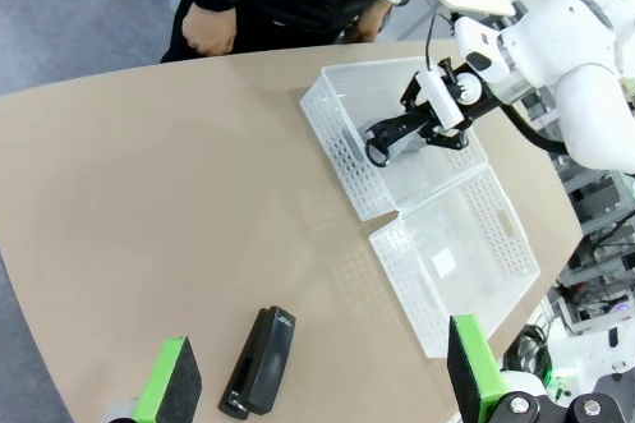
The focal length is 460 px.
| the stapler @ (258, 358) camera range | 42.8 centimeters. |
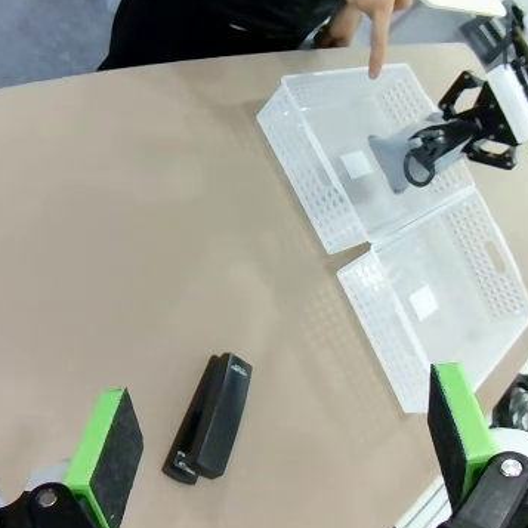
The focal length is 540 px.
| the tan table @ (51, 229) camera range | 46.3 centimeters. |
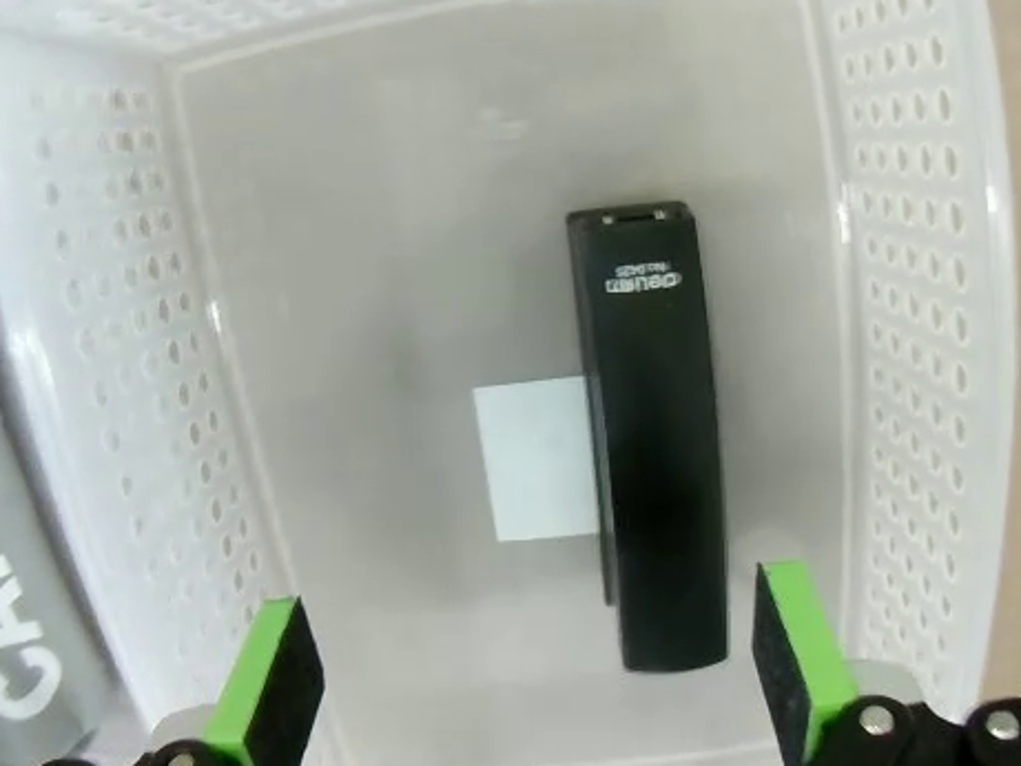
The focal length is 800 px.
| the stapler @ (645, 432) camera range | 18.0 centimeters. |
